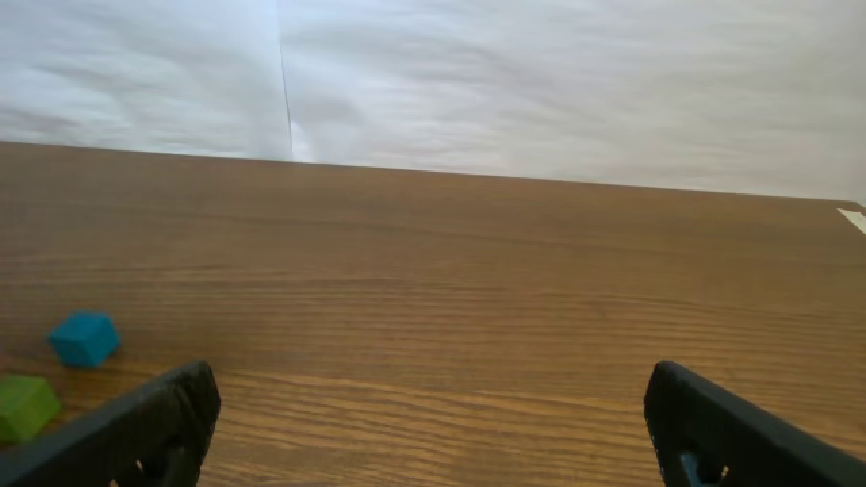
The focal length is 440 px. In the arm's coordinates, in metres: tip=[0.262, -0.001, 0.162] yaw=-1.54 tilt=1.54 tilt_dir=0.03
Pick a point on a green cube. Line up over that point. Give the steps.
Green cube: pixel (25, 405)
Going straight down, the gripper lands: below the picture
Gap right in the picture ≈ -0.231 m
Gap up in the picture ≈ 0.099 m
Picture right, in the arm's axes = (cos(yaw), sin(yaw)) = (cos(-1.54), sin(-1.54)) = (0.031, -1.000)
Picture up, in the arm's axes = (-sin(yaw), cos(yaw)) = (1.000, 0.031)
Move = gap right × picture right + gap up × picture up = -0.231 × (0.031, -1.000) + 0.099 × (1.000, 0.031) = (0.092, 0.234) m
Goal = tip + move = (0.262, -0.001) + (0.092, 0.234) = (0.354, 0.233) m
Length of the move = √(0.092² + 0.234²) = 0.251 m
Lined up to begin with (within 0.02 m)? 0.251 ≥ 0.02, so no
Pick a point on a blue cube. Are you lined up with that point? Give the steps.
Blue cube: pixel (83, 337)
Going straight down, the gripper lands: below the picture
Gap right in the picture ≈ -0.237 m
Gap up in the picture ≈ 0.155 m
Picture right, in the arm's axes = (cos(yaw), sin(yaw)) = (cos(-1.54), sin(-1.54)) = (0.031, -1.000)
Picture up, in the arm's axes = (-sin(yaw), cos(yaw)) = (1.000, 0.031)
Move = gap right × picture right + gap up × picture up = -0.237 × (0.031, -1.000) + 0.155 × (1.000, 0.031) = (0.148, 0.242) m
Goal = tip + move = (0.262, -0.001) + (0.148, 0.242) = (0.410, 0.241) m
Length of the move = √(0.148² + 0.242²) = 0.284 m
Lined up (within 0.02 m)? 0.284 ≥ 0.02, so no
